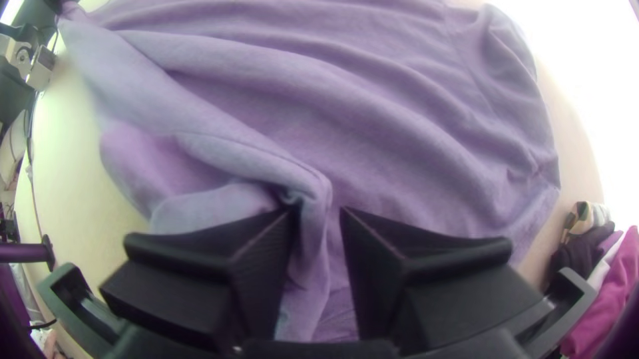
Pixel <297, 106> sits 14 centimeters from the camera.
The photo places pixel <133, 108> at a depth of 12 centimeters.
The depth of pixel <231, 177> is 12 centimeters.
